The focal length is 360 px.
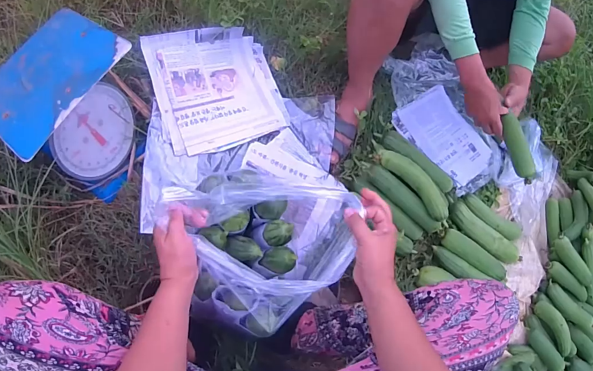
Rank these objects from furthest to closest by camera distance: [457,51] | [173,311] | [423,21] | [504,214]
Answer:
[504,214], [423,21], [457,51], [173,311]

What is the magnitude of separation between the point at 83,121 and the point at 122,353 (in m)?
0.504

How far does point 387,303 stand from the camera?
1.399ft

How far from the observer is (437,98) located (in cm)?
101.7

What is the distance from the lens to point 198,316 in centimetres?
62.2

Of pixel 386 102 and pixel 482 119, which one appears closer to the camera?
pixel 482 119

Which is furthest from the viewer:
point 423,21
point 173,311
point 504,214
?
point 504,214

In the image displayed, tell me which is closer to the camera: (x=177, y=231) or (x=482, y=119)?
(x=177, y=231)

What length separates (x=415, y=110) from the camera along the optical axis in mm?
998

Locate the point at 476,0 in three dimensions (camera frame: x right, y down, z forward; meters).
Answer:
(0.534, -0.543, 0.846)

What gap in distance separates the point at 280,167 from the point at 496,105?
1.710 ft

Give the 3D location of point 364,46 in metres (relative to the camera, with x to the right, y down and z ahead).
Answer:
(0.153, -0.311, 0.744)

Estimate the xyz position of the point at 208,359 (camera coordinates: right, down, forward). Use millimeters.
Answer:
(-158, 313, 568)

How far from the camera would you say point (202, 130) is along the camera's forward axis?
781 mm

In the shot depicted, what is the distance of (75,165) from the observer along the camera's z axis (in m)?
0.649

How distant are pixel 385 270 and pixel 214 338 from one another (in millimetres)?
366

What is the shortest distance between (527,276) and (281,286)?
84.5 centimetres

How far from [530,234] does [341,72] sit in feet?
2.560

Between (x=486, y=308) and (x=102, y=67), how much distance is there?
77.3 centimetres

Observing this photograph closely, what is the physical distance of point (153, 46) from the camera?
738 millimetres

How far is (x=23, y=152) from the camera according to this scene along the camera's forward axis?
48.0 centimetres

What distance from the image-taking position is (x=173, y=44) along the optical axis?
76.3 cm

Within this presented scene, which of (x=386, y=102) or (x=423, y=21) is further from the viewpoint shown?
(x=386, y=102)
